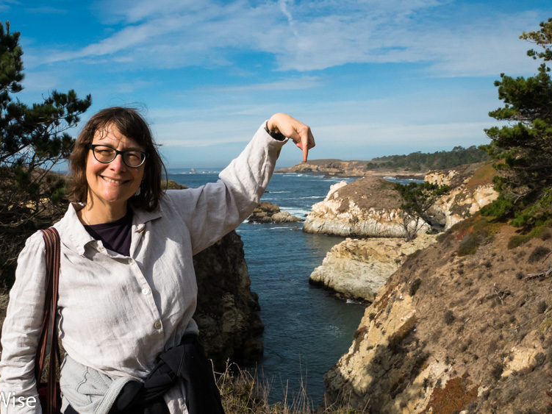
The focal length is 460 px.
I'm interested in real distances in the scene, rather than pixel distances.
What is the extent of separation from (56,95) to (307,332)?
18662 mm

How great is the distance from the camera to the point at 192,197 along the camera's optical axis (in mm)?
2069

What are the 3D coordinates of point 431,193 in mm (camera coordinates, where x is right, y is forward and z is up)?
(12405, 36706, 1059)

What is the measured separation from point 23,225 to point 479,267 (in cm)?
1364

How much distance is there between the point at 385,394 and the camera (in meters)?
13.2

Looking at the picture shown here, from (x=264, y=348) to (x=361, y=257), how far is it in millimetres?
11076

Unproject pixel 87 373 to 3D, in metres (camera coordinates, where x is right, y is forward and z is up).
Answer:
(-0.74, 1.80, -0.65)

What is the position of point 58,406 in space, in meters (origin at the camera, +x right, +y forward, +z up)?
(-0.91, 1.90, -0.83)

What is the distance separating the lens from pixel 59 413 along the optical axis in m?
1.91

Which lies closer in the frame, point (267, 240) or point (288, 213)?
point (267, 240)

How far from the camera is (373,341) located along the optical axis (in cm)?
1619

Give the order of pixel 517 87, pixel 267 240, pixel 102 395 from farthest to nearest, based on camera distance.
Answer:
pixel 267 240 > pixel 517 87 > pixel 102 395

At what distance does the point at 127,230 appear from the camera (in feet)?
6.41

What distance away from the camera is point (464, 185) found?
154 ft

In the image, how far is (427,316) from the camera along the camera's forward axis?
48.9 ft

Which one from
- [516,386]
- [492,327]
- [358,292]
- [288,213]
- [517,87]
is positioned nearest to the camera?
[516,386]

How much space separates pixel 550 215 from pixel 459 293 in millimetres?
4047

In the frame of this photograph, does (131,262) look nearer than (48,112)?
Yes

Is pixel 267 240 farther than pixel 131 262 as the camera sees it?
Yes

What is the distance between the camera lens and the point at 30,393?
178 centimetres

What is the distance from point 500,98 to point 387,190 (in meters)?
42.7

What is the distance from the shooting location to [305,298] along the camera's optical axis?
30.4 m

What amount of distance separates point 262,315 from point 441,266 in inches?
504
